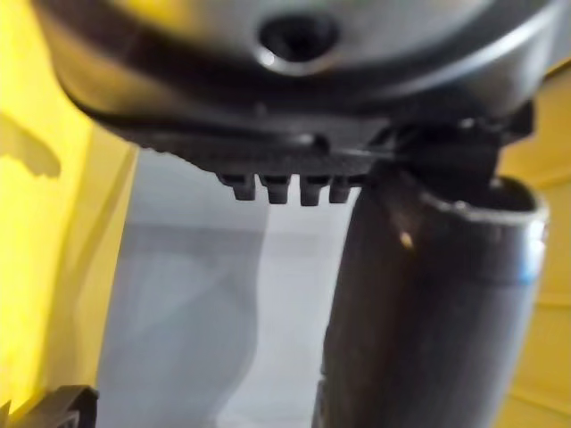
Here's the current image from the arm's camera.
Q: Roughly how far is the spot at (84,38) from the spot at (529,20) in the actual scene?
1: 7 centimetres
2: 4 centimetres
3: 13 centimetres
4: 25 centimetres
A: 1
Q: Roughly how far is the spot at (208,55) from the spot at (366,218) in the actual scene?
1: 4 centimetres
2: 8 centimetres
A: 1
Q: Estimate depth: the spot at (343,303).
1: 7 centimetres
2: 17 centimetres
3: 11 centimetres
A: 1
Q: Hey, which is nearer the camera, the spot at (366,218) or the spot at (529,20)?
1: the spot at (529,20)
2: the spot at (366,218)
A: 1
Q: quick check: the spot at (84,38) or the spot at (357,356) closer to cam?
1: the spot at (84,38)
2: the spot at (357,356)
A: 1
